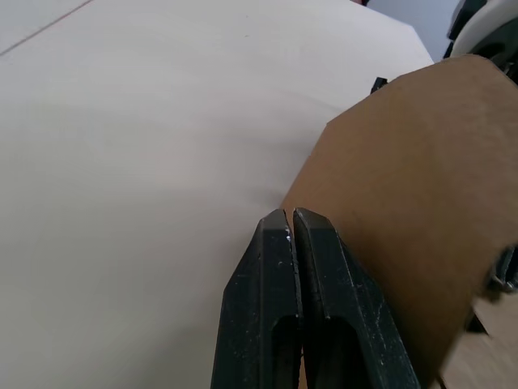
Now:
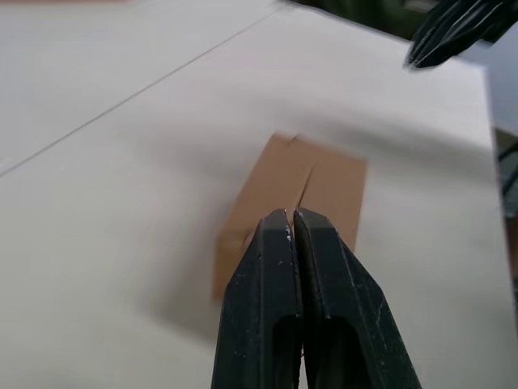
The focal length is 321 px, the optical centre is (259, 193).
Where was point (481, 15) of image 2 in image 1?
out of view
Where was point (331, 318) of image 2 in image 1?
on the gripper
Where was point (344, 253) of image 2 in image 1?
on the gripper
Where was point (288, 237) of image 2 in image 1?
on the gripper
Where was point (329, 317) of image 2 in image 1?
on the gripper
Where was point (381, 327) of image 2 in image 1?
on the gripper
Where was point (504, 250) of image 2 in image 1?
out of view
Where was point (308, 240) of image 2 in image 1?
on the gripper
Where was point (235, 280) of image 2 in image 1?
on the gripper
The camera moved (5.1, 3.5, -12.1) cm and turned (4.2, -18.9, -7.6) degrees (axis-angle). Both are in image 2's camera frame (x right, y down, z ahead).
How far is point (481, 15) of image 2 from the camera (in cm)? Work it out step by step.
Same point in image 1: out of view, so can't triangulate
Depth by eye: about 16.5 cm
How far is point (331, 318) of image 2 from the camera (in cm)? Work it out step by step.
Same point in image 1: it moves with the camera, so can't triangulate
Depth by eye: about 5.6 cm
